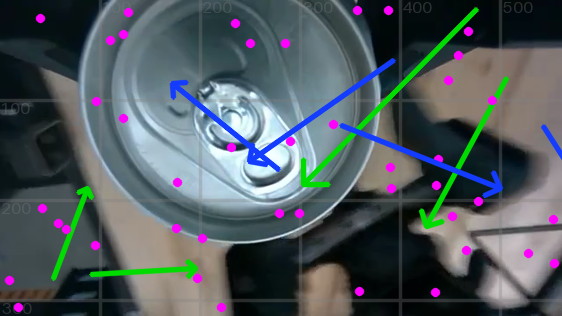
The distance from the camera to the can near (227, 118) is 72 millimeters.
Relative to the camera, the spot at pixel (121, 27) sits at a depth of 66 millimeters.
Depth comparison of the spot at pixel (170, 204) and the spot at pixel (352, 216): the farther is the spot at pixel (352, 216).
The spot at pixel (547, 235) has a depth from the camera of 475 millimeters.
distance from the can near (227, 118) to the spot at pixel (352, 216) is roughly 120 millimeters
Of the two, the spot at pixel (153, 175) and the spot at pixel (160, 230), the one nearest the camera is the spot at pixel (153, 175).
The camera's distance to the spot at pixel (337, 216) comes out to 170 millimeters.
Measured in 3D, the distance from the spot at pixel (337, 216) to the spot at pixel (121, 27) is 143 millimeters.
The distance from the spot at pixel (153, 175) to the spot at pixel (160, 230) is 343 millimeters.
